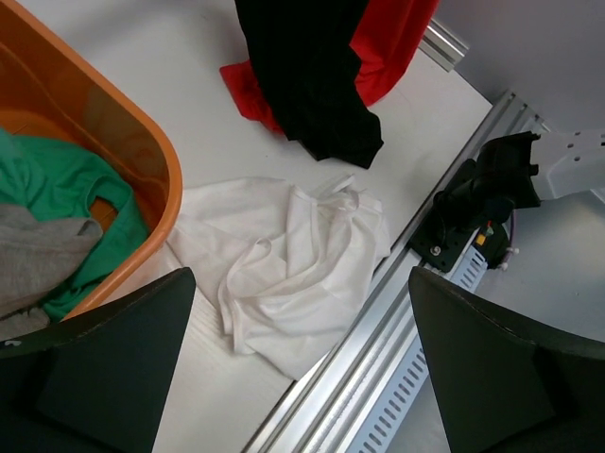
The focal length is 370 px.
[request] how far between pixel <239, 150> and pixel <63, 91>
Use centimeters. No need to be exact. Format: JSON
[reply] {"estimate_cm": 20}
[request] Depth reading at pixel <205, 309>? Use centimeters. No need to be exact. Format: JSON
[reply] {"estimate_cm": 40}
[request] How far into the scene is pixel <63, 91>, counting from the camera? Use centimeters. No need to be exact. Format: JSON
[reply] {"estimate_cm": 32}
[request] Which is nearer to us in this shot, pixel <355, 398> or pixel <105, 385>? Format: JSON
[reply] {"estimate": "pixel <105, 385>"}
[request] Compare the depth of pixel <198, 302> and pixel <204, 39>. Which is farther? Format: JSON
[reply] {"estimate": "pixel <204, 39>"}
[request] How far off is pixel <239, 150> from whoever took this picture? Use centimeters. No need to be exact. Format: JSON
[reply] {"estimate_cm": 48}
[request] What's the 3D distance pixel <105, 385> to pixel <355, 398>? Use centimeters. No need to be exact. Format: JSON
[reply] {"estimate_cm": 38}
